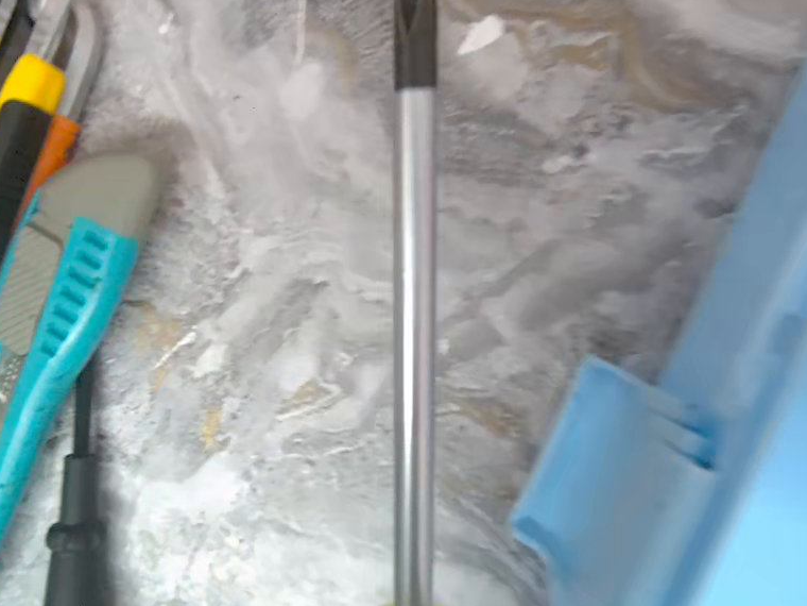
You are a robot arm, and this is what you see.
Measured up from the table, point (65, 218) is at 2 cm.
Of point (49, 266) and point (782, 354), point (782, 354) is higher.
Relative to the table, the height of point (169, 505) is 0 cm.
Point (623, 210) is 0 cm above the table.
